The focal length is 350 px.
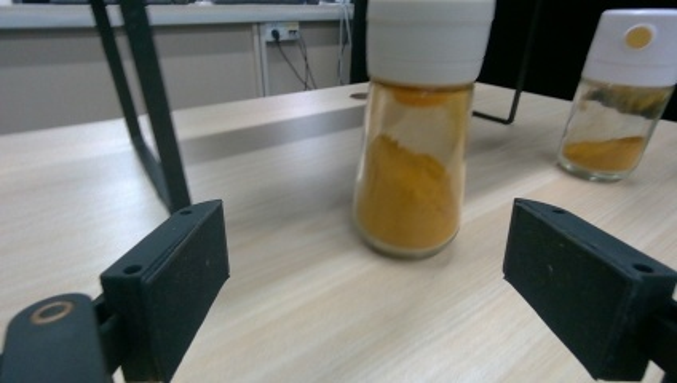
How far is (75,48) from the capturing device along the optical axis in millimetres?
1171

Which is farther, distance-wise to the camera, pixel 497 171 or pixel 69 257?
pixel 497 171

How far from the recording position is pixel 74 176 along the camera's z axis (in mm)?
348

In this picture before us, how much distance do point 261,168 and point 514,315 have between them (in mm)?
272

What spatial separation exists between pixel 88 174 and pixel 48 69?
3.770ft

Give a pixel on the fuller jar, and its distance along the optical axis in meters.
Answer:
(415, 134), 0.205 meters

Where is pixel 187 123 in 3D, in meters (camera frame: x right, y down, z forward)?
(-0.219, -0.100, 0.502)

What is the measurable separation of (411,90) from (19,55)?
4.770ft

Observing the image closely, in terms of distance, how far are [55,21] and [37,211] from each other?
1204 mm

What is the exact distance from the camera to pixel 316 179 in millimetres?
353

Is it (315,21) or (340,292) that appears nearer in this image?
(340,292)

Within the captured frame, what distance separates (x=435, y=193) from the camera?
0.222 m

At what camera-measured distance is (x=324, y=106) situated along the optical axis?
608mm

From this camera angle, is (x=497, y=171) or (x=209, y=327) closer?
(x=209, y=327)

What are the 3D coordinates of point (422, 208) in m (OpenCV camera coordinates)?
(0.054, 0.010, 0.225)

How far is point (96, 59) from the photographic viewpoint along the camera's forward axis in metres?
1.214

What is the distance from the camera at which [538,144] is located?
456mm

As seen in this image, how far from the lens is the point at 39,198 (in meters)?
0.304
